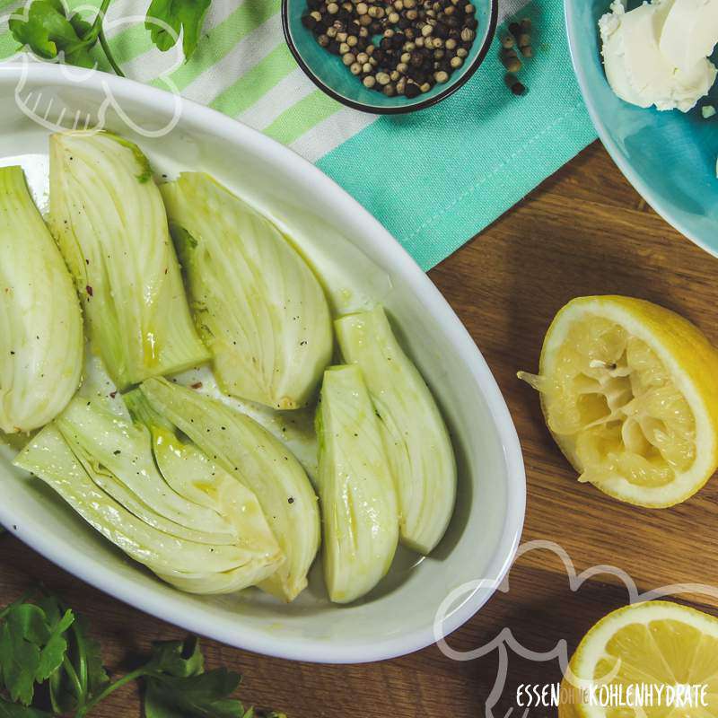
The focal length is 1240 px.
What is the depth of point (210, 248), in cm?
36.8
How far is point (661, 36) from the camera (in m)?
0.35
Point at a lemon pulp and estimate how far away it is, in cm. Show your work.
Pixel: (617, 407)
Opposite edges: (567, 336), (671, 479)
Size in the image = sqrt((671 - 567)^2 + (479 - 336)^2) = 177 px
Actual size ≈ 5.2 cm
Distance = focal length * actual size / size in the image = 1240 * 5.2 / 177 = 36.4 cm
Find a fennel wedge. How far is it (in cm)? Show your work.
Pixel: (154, 499)
Opposite edges: (43, 429), (271, 573)
Size in the image = sqrt((271 - 43)^2 + (573 - 429)^2) = 270 px
Actual size ≈ 7.9 cm
Distance = focal length * actual size / size in the image = 1240 * 7.9 / 270 = 36.3 cm
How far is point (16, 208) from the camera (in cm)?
36.8
